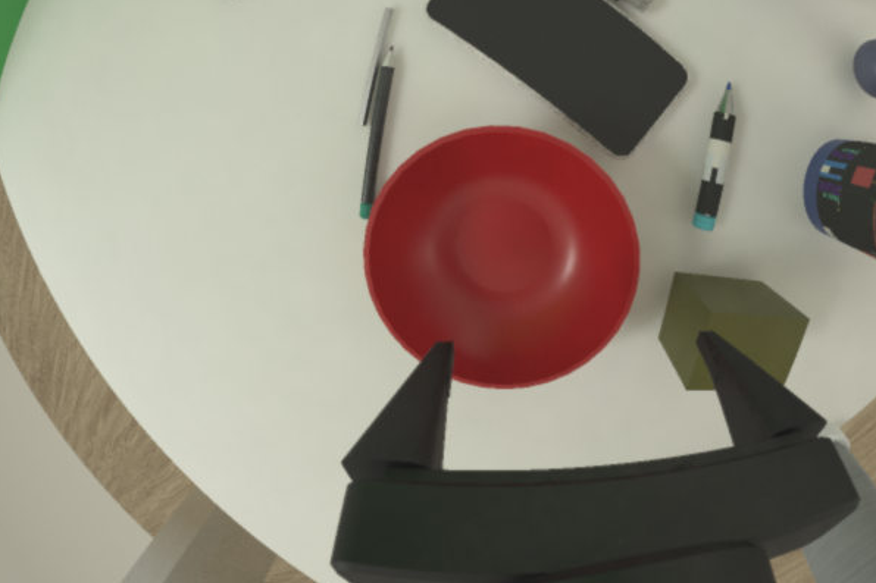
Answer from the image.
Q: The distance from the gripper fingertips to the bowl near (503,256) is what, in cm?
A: About 10.0 cm straight-line.
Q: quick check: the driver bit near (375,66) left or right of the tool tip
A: Should be left.
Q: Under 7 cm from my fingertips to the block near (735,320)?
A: No.
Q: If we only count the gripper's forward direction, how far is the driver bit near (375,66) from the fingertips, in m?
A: Around 0.126 m to go.
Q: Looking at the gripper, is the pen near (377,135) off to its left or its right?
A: Left, I think.
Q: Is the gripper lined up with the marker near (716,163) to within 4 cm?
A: No.
